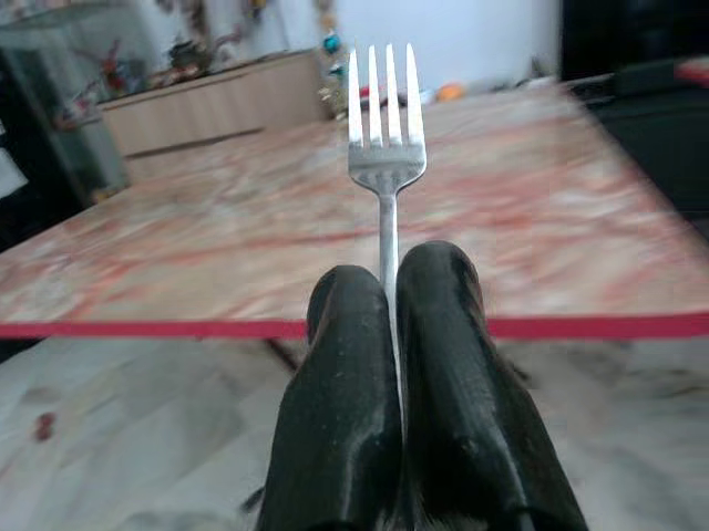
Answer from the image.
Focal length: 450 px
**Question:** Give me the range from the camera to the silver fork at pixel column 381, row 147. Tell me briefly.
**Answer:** The depth of the silver fork at pixel column 381, row 147 is 13.3 centimetres.

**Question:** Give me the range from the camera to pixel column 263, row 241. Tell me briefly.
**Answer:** The depth of pixel column 263, row 241 is 49.5 centimetres.

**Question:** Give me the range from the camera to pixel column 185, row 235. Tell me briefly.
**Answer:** The depth of pixel column 185, row 235 is 57.3 centimetres.

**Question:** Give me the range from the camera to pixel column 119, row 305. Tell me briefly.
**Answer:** The depth of pixel column 119, row 305 is 42.8 centimetres.

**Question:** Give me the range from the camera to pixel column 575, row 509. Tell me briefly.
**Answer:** The depth of pixel column 575, row 509 is 6.3 centimetres.

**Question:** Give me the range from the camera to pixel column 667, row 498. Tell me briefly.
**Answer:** The depth of pixel column 667, row 498 is 84.3 centimetres.

